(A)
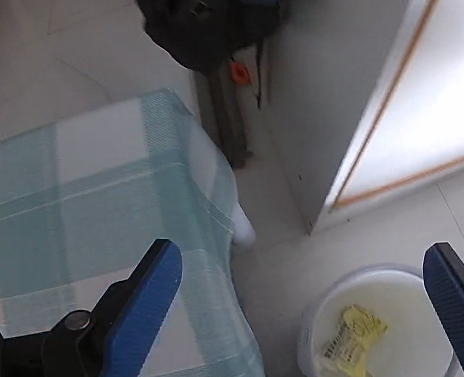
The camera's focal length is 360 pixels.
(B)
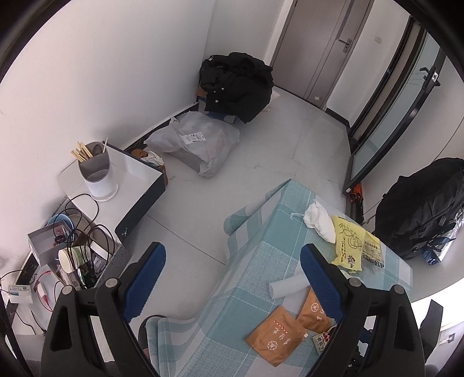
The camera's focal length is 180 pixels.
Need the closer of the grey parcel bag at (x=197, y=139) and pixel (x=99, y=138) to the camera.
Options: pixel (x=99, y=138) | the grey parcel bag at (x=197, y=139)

pixel (x=99, y=138)

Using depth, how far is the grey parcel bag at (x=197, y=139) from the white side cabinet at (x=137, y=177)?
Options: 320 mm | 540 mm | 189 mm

320 mm

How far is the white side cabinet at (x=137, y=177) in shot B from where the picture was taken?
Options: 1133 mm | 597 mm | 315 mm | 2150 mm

597 mm

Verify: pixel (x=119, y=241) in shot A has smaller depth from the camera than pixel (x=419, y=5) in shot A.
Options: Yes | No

No

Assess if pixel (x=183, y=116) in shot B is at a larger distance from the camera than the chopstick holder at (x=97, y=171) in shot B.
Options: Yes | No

Yes

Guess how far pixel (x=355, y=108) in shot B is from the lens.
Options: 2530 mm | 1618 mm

1618 mm

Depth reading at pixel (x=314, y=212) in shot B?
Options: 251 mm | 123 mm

251 mm

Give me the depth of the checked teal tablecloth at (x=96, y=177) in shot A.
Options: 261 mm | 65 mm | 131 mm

261 mm

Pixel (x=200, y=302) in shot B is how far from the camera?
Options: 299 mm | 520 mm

520 mm

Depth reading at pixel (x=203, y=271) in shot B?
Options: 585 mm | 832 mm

585 mm

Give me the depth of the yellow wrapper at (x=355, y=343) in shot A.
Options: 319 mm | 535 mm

535 mm

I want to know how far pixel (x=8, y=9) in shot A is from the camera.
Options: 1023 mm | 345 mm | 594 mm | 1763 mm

1023 mm

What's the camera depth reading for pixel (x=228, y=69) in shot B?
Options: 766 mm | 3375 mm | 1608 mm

766 mm

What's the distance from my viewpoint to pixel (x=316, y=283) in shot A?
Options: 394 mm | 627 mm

627 mm

